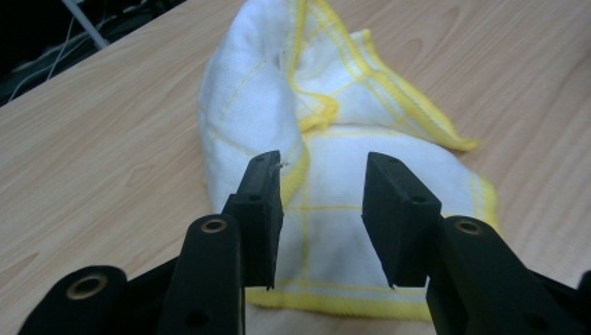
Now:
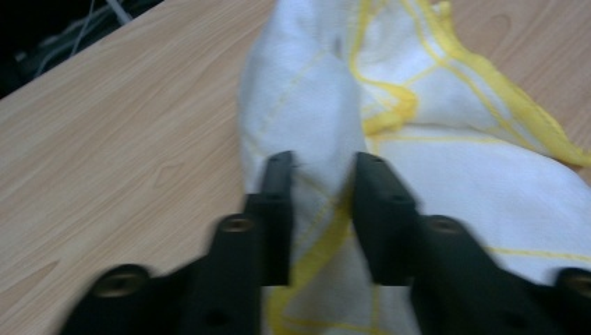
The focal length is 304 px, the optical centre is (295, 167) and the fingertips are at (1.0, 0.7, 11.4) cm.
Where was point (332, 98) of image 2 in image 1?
[273, 93]
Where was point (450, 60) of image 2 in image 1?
[364, 77]
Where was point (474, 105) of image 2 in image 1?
[377, 106]
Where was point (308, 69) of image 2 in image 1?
[254, 72]
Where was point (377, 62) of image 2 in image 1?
[310, 78]
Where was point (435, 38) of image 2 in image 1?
[355, 62]
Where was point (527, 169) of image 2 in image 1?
[417, 153]
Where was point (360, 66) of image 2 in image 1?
[297, 81]
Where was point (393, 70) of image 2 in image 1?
[324, 85]
